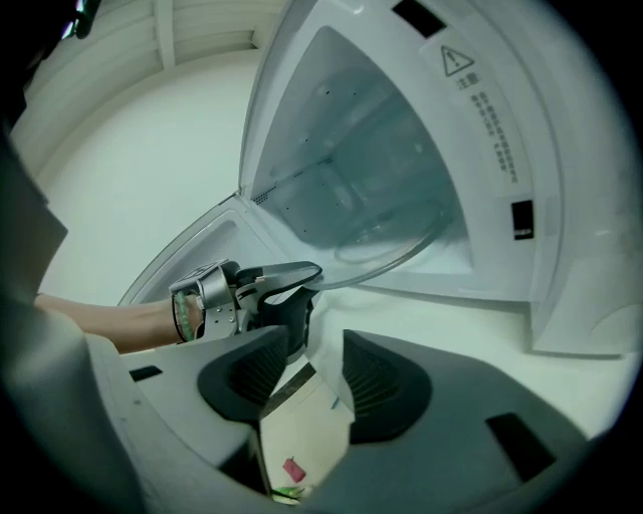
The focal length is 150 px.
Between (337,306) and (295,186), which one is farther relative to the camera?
(295,186)

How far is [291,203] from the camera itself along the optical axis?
1.081 feet

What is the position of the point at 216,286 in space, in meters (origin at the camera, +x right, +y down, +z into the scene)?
(-0.102, 0.031, 0.131)

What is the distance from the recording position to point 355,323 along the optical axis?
17.9 cm

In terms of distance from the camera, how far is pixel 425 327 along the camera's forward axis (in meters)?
0.12

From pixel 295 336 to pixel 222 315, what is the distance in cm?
8.0

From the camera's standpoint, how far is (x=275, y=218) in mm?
296

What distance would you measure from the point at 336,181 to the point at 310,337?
375 mm

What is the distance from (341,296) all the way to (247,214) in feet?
0.75

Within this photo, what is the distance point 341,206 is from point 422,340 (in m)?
0.36

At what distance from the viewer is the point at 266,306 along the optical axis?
0.524ft

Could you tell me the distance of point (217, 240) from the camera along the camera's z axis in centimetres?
25.4

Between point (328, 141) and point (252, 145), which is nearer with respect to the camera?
point (252, 145)

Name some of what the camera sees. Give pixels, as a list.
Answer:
- plate (387, 255)

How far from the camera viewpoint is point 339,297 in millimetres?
240

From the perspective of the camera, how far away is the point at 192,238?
223 mm

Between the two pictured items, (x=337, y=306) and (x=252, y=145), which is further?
(x=337, y=306)

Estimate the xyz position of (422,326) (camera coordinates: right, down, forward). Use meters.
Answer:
(0.096, 0.068, 0.121)
